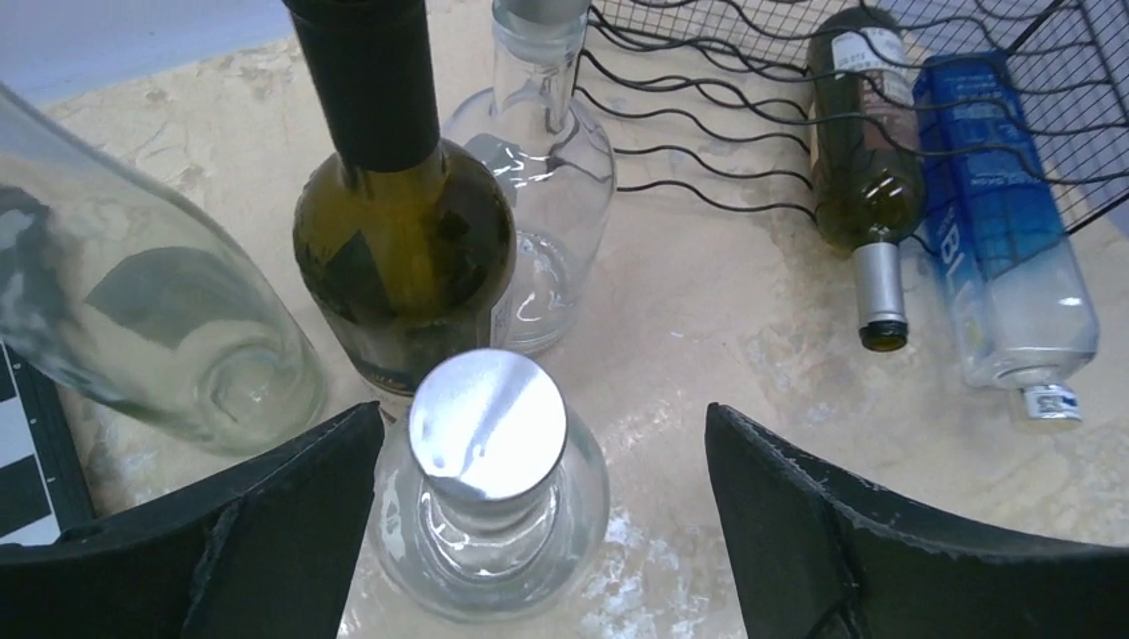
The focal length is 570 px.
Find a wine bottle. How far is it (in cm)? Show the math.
Position in the image: (405, 242)
Edge pixels: (294, 228), (471, 155)
Apparent size = √((471 - 294)² + (228 - 155)²) = 191 px
Actual size ≈ 6.0 cm
Depth = focal length · actual size / apparent size = 570 · 6.0 / 191 = 17.9 cm
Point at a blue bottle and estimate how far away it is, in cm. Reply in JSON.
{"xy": [1013, 285], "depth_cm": 36.8}
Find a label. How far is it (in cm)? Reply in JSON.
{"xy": [1052, 400], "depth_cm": 34.1}
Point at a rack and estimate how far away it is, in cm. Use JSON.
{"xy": [1060, 36], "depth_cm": 50.2}
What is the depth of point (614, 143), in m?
0.47
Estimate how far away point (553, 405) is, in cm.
11.9
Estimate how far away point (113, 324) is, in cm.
19.2
